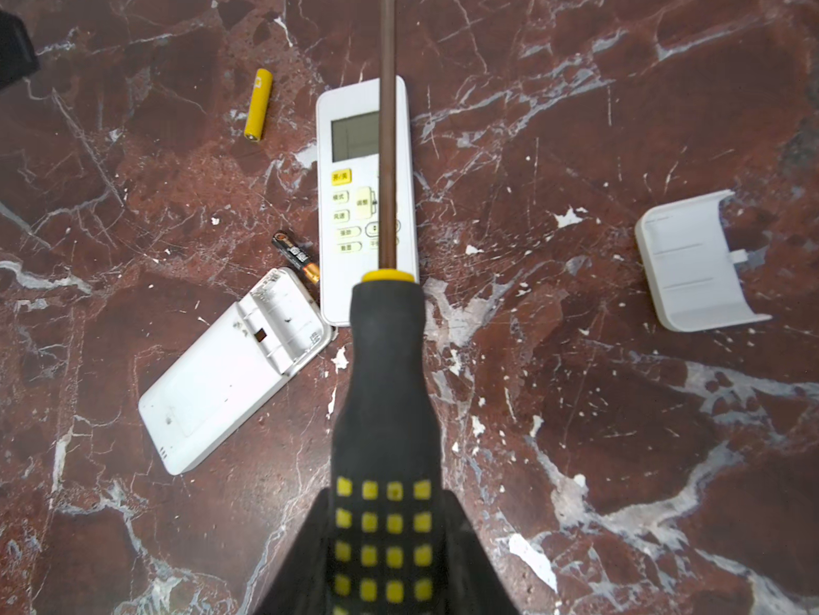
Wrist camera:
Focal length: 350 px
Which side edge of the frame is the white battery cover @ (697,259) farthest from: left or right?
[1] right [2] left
2
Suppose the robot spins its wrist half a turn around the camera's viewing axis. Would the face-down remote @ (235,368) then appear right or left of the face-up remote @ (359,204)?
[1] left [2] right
2
